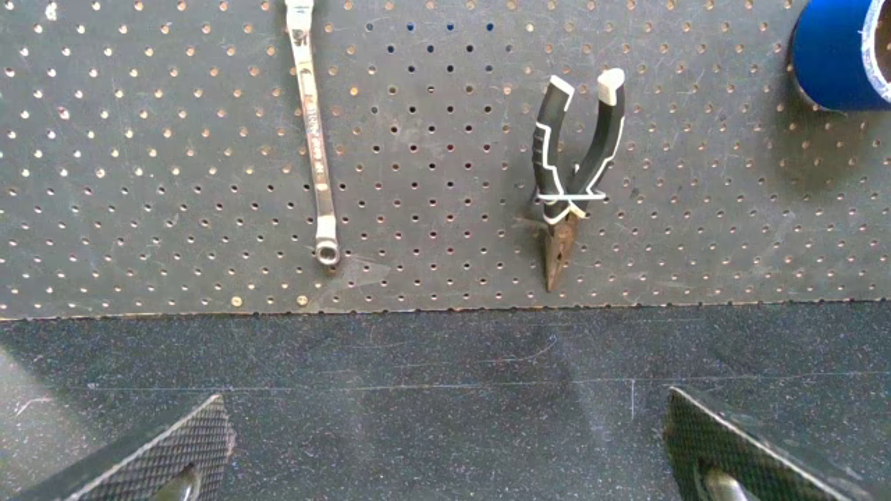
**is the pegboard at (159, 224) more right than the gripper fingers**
No.

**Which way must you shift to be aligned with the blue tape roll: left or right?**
Right.

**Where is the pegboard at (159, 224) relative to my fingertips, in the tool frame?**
222 mm left, then 57 mm down, then 224 mm forward.

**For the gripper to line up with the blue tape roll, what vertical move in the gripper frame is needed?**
44 mm up.

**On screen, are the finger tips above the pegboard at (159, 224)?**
No.

